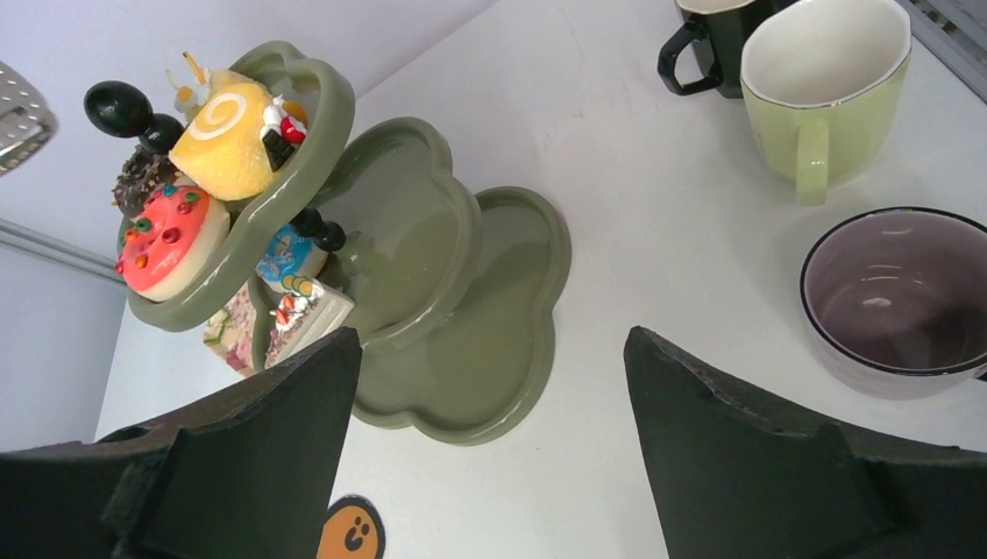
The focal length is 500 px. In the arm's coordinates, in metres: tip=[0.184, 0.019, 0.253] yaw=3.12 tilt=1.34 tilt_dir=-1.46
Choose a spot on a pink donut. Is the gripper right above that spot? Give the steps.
Pink donut: pixel (169, 239)
Spot straight below the gripper: (671, 431)
Gap right in the picture ≈ -0.186 m
Gap up in the picture ≈ 0.077 m
Picture right, in the arm's axes = (cos(yaw), sin(yaw)) = (cos(3.12), sin(3.12)) = (-1.000, 0.022)
Picture up, in the arm's axes = (-sin(yaw), cos(yaw)) = (-0.022, -1.000)
Move = gap right * picture right + gap up * picture up = -0.186 * (-1.000, 0.022) + 0.077 * (-0.022, -1.000) = (0.184, -0.081) m
Goal = tip + move = (0.184, 0.019) + (0.184, -0.081) = (0.368, -0.062) m
Distance to move = sqrt(0.184^2 + (-0.081)^2) = 0.201 m
Lined up (within 0.02 m)? 0.201 >= 0.02, so no
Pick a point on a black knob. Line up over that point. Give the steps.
Black knob: pixel (118, 107)
Spot straight below the gripper: (671, 431)
Gap right in the picture ≈ -0.200 m
Gap up in the picture ≈ 0.142 m
Picture right, in the arm's axes = (cos(yaw), sin(yaw)) = (cos(3.12), sin(3.12)) = (-1.000, 0.022)
Picture up, in the arm's axes = (-sin(yaw), cos(yaw)) = (-0.022, -1.000)
Move = gap right * picture right + gap up * picture up = -0.200 * (-1.000, 0.022) + 0.142 * (-0.022, -1.000) = (0.197, -0.146) m
Goal = tip + move = (0.184, 0.019) + (0.197, -0.146) = (0.381, -0.127) m
Distance to move = sqrt(0.197^2 + (-0.146)^2) = 0.245 m
Lined up to begin with (within 0.02 m)? 0.245 >= 0.02, so no
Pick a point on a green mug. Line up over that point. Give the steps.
Green mug: pixel (830, 70)
Spot straight below the gripper: (671, 431)
Gap right in the picture ≈ 0.142 m
Gap up in the picture ≈ 0.207 m
Picture right, in the arm's axes = (cos(yaw), sin(yaw)) = (cos(3.12), sin(3.12)) = (-1.000, 0.022)
Picture up, in the arm's axes = (-sin(yaw), cos(yaw)) = (-0.022, -1.000)
Move = gap right * picture right + gap up * picture up = 0.142 * (-1.000, 0.022) + 0.207 * (-0.022, -1.000) = (-0.147, -0.204) m
Goal = tip + move = (0.184, 0.019) + (-0.147, -0.204) = (0.037, -0.185) m
Distance to move = sqrt((-0.147)^2 + (-0.204)^2) = 0.251 m
Lined up to begin with (within 0.02 m)? 0.251 >= 0.02, so no
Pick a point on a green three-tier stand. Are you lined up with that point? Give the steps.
Green three-tier stand: pixel (466, 245)
Spot straight below the gripper: (671, 431)
Gap right in the picture ≈ -0.090 m
Gap up in the picture ≈ 0.109 m
Picture right, in the arm's axes = (cos(yaw), sin(yaw)) = (cos(3.12), sin(3.12)) = (-1.000, 0.022)
Picture up, in the arm's axes = (-sin(yaw), cos(yaw)) = (-0.022, -1.000)
Move = gap right * picture right + gap up * picture up = -0.090 * (-1.000, 0.022) + 0.109 * (-0.022, -1.000) = (0.088, -0.111) m
Goal = tip + move = (0.184, 0.019) + (0.088, -0.111) = (0.272, -0.092) m
Distance to move = sqrt(0.088^2 + (-0.111)^2) = 0.142 m
Lined up (within 0.02 m)? 0.142 >= 0.02, so no
